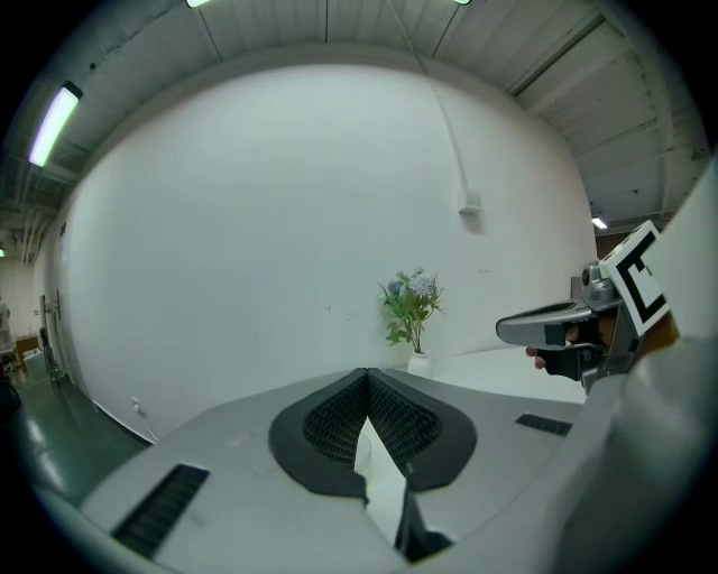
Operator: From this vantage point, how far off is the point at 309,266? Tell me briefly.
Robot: Depth: 480mm.
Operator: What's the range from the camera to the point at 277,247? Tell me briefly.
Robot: Roughly 467mm.
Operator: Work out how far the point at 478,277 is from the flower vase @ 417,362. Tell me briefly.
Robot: Best guess: 414mm.
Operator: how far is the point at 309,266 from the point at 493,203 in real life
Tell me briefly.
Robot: About 755mm, straight-line.
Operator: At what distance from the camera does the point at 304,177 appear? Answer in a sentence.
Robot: That's 469mm.
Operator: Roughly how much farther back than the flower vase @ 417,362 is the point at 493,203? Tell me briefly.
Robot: Close to 203mm.
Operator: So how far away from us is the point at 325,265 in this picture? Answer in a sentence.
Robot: It's roughly 486mm from the lens.
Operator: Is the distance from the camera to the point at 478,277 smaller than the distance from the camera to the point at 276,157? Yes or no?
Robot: no
